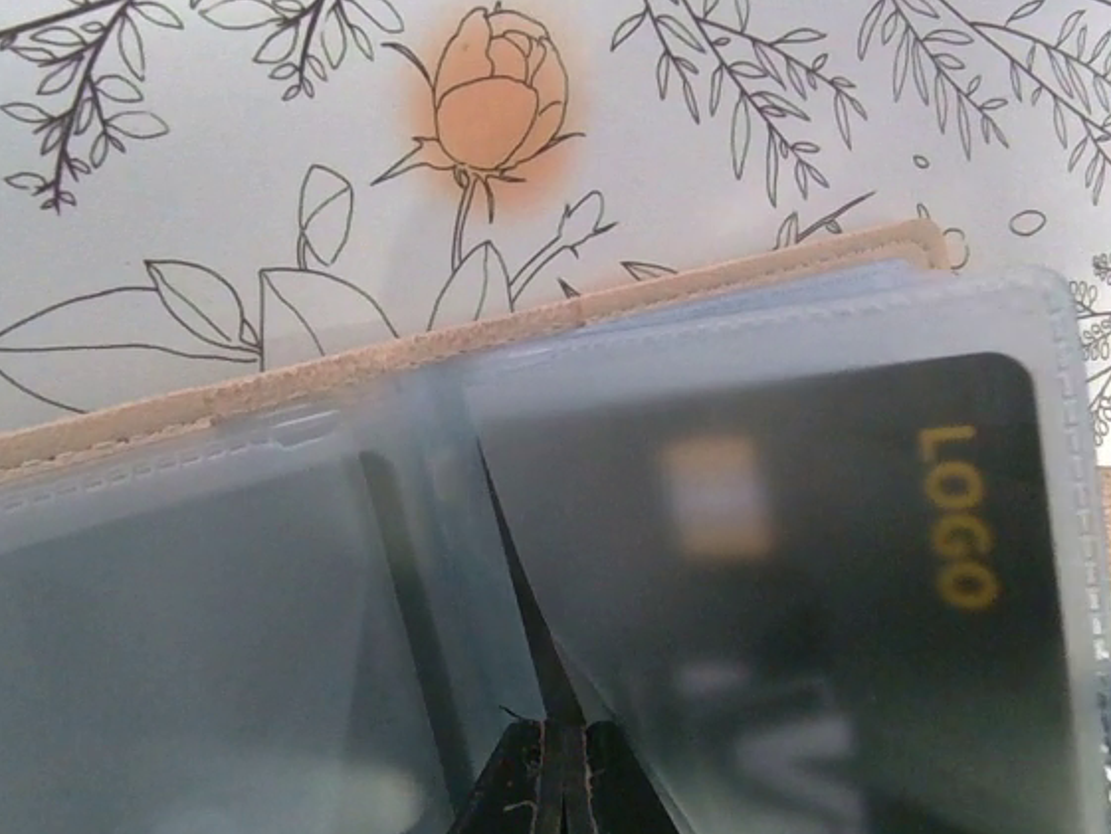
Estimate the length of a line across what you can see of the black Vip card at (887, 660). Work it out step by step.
Actual span ≈ 4.4 cm
Endpoints: (606, 698), (1062, 638)
Apparent span = √((1062 − 606)² + (698 − 638)²) = 460 px
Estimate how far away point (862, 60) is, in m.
0.118
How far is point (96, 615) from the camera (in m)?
0.077
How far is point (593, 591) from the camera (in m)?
0.089
